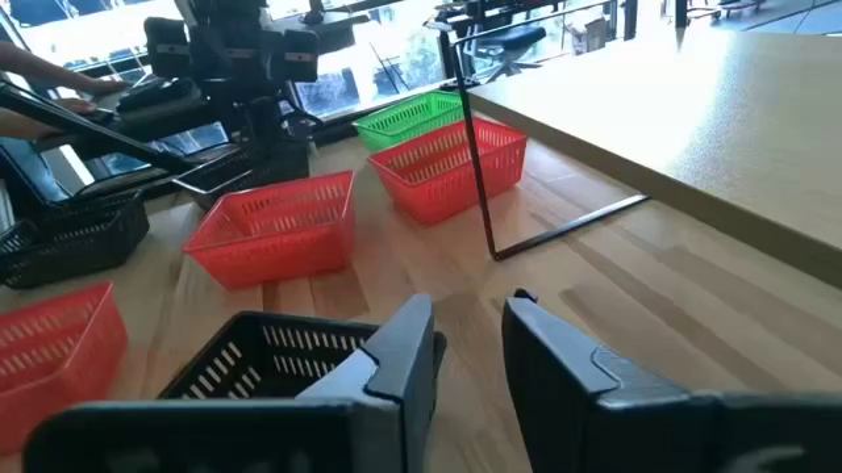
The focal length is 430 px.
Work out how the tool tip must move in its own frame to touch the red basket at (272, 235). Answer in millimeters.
In gripper coordinates, the offset from the fingertips to the red basket at (272, 235) is 152 mm to the left, 78 mm down and 267 mm forward.
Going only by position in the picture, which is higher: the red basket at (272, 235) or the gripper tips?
In the picture, the red basket at (272, 235) appears higher than the gripper tips.
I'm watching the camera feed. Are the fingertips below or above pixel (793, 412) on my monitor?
The fingertips appear above pixel (793, 412) in the photo.
